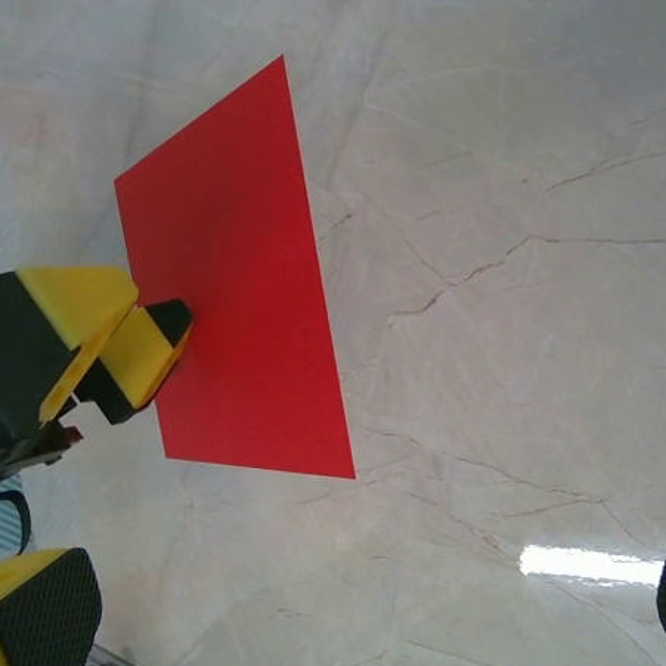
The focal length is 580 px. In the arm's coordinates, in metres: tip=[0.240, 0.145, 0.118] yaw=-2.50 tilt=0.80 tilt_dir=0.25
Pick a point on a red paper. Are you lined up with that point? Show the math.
Red paper: at (216, 206)
Spot straight below the gripper: (634, 424)
Error right in the image ≈ -0.219 m
Error up in the image ≈ 0.076 m
Image right, in the arm's axes = (cos(yaw), sin(yaw)) = (cos(-2.50), sin(-2.50)) = (-0.801, -0.598)
Image up, in the arm's axes = (-sin(yaw), cos(yaw)) = (0.598, -0.801)
Move = error right * image right + error up * image up = -0.219 * (-0.801, -0.598) + 0.076 * (0.598, -0.801) = (0.221, 0.070) m
Goal = tip + move = (0.240, 0.145) + (0.221, 0.070) = (0.461, 0.215) m
Distance to move = sqrt(0.221^2 + 0.070^2) = 0.232 m
Lined up (within 0.02 m)? 0.232 >= 0.02, so no
